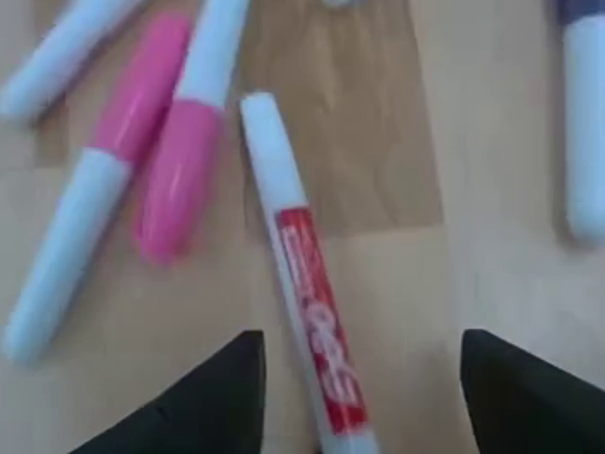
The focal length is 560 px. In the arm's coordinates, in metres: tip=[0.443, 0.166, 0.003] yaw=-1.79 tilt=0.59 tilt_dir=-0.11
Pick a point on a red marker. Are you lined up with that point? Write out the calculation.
Red marker: at (321, 353)
Spot straight below the gripper: (363, 352)
Error right in the picture ≈ -0.009 m
Error up in the picture ≈ -0.001 m
Picture right, in the arm's axes = (cos(yaw), sin(yaw)) = (cos(-1.79), sin(-1.79)) = (-0.217, -0.976)
Picture up, in the arm's axes = (-sin(yaw), cos(yaw)) = (0.976, -0.217)
Move = error right × picture right + error up × picture up = -0.009 × (-0.217, -0.976) + (-0.001) × (0.976, -0.217) = (0.001, 0.009) m
Target = tip + move = (0.443, 0.166) + (0.001, 0.009) = (0.444, 0.175) m
Length of the move = √(0.001² + 0.009²) = 0.009 m
Lined up (within 0.02 m)? 0.009 < 0.02, so yes
